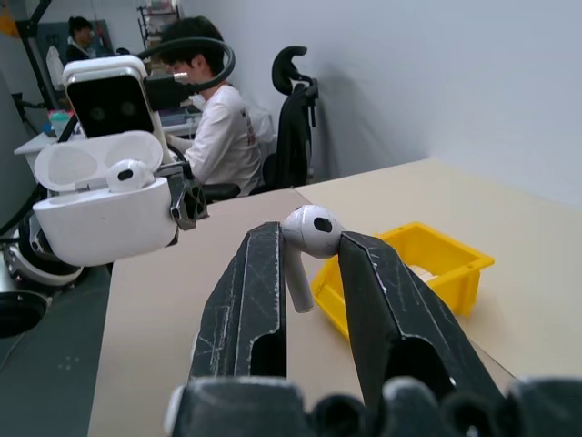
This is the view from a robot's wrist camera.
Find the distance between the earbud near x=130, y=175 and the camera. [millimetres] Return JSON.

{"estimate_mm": 169}

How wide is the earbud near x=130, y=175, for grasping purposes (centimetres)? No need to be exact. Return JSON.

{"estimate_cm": 2}

